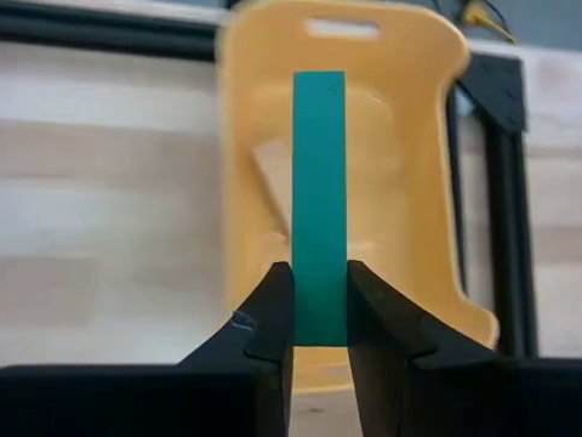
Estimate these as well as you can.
Operator: Guess how far the point at x=141, y=230 is from the lens.
Robot: roughly 25.9 centimetres
Operator: closest to cam between the point at x=387, y=239 and the point at x=233, y=47?
Robot: the point at x=233, y=47
Operator: which one closer to camera, the point at x=331, y=123 or the point at x=513, y=197?
Robot: the point at x=331, y=123
Operator: How far does the point at x=429, y=220 sit from the point at x=387, y=239?
Robot: roughly 3.5 centimetres
Operator: depth of the point at x=429, y=220
Robot: roughly 26.5 centimetres
Operator: In this picture, how far from the camera is the point at x=98, y=88?
Robot: roughly 26.5 centimetres
